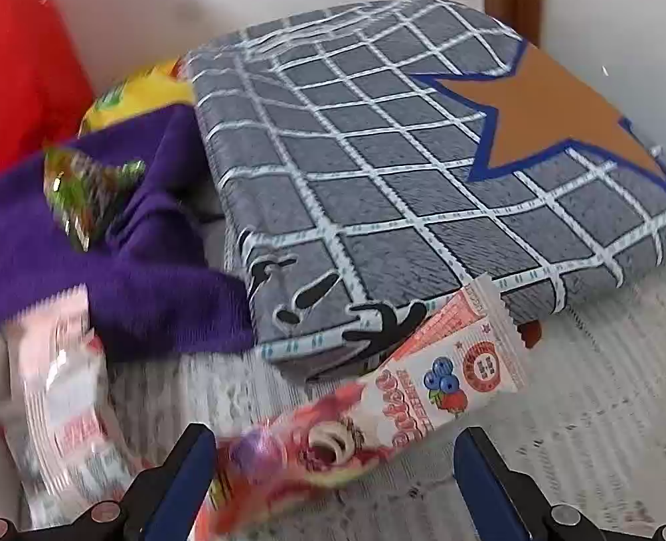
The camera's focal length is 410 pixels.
how far is it the surface at x=48, y=218 to the surface at x=663, y=446
Give it in cm.

about 38.8 cm

how far is it the surface at x=170, y=222 to the surface at x=85, y=487
Give it in cm.

about 11.9 cm

how far is it the surface at x=305, y=372 to the surface at x=36, y=57
Give it in cm.

about 33.4 cm

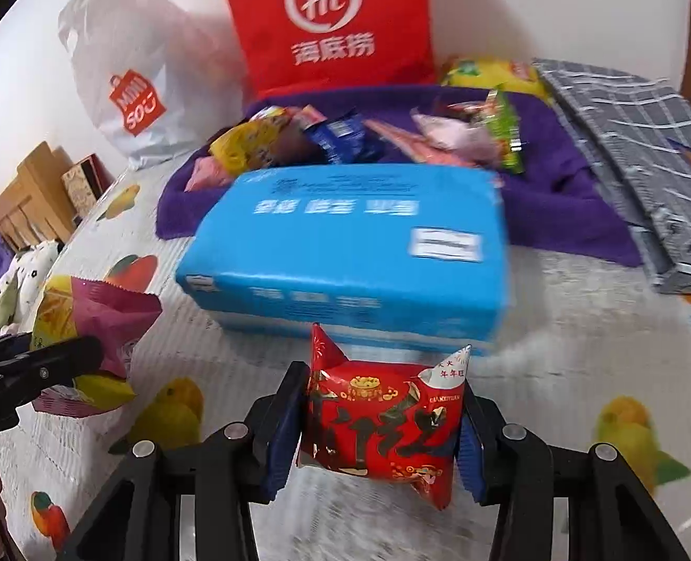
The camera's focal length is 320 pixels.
how far is it the surface at x=304, y=354 to the surface at x=322, y=462
Give it in cm.

about 8.2 cm

how far is it the surface at x=422, y=125 to the surface at x=193, y=109
Give it in cm.

about 30.1 cm

how far is it the surface at x=582, y=129 to the surface at x=290, y=171
Give it in cm.

about 25.9 cm

